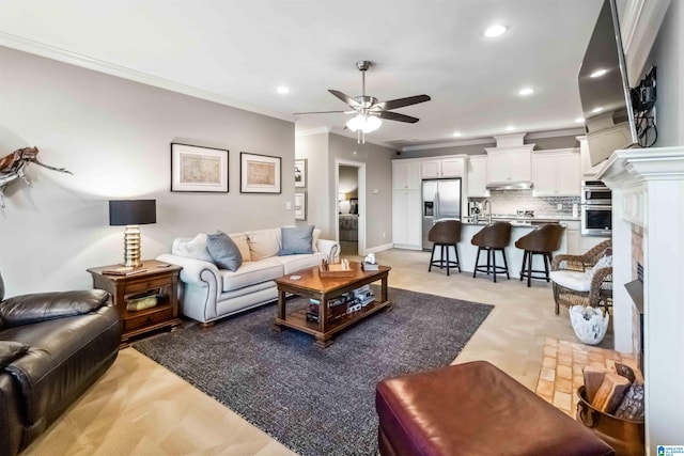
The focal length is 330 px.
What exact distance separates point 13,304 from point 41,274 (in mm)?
919

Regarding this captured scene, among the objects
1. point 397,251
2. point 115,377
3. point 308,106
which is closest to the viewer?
point 115,377

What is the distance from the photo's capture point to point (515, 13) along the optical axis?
2420mm

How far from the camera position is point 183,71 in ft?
11.2

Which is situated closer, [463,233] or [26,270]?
[26,270]

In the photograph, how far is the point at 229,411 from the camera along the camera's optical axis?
1.94 m

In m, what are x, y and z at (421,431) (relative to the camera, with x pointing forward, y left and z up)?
(1.10, -0.26, -0.67)

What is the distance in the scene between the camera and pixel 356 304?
11.2 feet

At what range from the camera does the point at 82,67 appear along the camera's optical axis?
311 cm

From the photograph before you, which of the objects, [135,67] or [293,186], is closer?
[135,67]

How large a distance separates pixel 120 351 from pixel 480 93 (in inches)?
184

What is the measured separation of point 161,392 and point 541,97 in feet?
17.0

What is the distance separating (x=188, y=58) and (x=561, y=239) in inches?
201

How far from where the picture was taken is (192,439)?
172 cm

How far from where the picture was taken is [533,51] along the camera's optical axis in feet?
9.97

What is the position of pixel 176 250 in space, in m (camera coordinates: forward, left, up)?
(3.72, 1.84, -0.25)

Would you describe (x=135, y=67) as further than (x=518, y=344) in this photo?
Yes

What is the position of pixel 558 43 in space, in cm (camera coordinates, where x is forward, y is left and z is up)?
(287, -185, 158)

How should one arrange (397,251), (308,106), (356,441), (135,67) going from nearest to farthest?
(356,441), (135,67), (308,106), (397,251)

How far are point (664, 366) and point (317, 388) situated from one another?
5.66 ft

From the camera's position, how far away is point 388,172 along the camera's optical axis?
816cm

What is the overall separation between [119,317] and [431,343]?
2.42 m

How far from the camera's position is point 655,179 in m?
1.21
